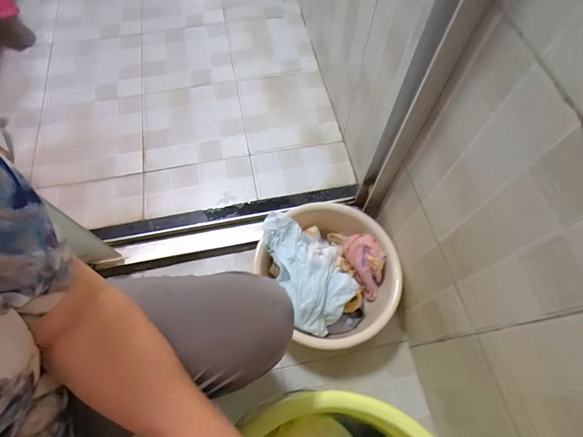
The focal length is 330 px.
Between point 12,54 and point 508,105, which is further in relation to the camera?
point 12,54

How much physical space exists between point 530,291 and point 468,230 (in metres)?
0.122

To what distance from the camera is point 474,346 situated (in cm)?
49.9

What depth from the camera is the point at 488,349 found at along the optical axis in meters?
0.471

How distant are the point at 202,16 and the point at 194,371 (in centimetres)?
126.8

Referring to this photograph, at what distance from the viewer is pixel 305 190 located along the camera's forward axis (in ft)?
2.924

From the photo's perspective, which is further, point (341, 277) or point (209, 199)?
point (209, 199)

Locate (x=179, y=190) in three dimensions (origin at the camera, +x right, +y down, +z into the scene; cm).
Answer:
(-30.8, -7.7, 89.7)

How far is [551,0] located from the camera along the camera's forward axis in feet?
0.970

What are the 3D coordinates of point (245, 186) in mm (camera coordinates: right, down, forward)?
(-124, -88, 890)

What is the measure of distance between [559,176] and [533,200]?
0.041 meters

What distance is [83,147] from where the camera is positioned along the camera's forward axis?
3.032ft

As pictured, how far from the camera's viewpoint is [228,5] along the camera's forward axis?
1173 millimetres

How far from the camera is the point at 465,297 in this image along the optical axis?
0.507m

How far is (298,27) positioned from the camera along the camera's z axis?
108.1 cm

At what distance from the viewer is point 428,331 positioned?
655 millimetres

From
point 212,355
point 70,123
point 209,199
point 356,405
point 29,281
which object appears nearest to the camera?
point 29,281

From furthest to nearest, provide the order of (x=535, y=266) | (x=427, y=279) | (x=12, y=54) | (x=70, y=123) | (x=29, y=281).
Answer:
1. (x=12, y=54)
2. (x=70, y=123)
3. (x=427, y=279)
4. (x=535, y=266)
5. (x=29, y=281)

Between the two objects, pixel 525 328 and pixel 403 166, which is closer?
pixel 525 328

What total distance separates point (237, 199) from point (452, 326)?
58.0 centimetres

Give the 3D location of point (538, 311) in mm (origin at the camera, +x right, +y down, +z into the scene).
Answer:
(280, 105, 371)

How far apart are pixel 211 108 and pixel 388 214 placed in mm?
616

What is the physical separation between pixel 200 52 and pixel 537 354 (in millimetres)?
1189
